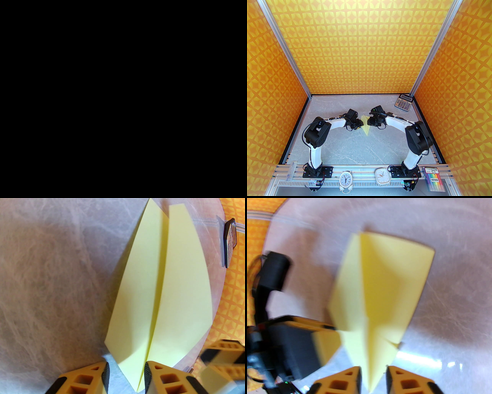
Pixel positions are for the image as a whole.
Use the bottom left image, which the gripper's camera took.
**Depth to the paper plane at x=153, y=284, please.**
approximately 0.094 metres

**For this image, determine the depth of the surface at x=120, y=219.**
approximately 0.062 metres

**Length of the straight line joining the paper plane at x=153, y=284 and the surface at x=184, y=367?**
approximately 0.411 metres

